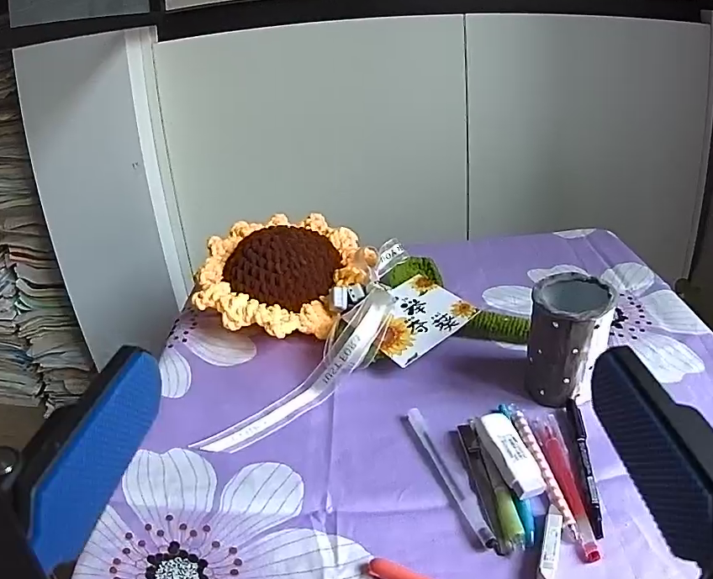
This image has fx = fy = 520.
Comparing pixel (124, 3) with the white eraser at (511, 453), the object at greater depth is pixel (124, 3).
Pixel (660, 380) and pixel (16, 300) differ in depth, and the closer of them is pixel (660, 380).
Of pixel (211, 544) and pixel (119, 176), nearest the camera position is pixel (211, 544).
